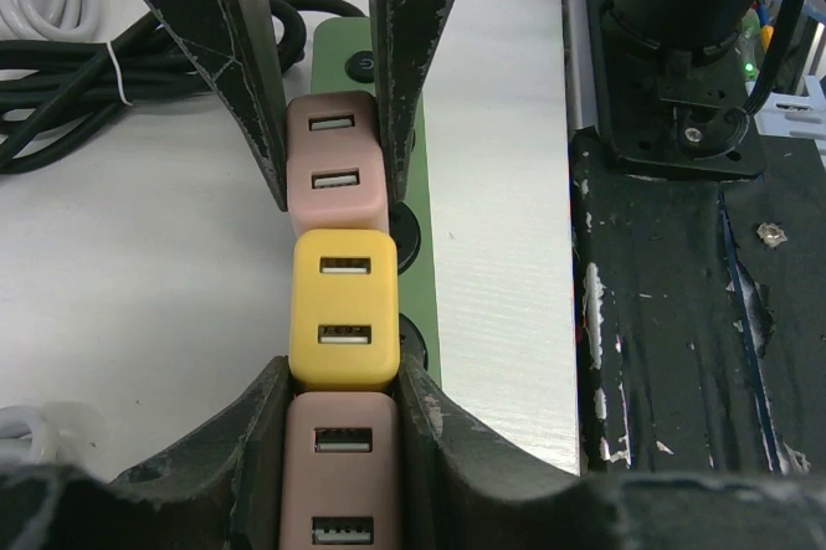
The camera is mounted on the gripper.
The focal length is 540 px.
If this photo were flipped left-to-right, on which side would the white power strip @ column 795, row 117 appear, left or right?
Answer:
Left
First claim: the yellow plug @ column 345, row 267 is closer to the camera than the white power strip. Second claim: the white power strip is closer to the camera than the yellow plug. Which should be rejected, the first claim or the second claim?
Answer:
The second claim
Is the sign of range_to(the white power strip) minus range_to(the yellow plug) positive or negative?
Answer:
Positive
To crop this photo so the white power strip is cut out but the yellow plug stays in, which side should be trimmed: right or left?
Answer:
Right
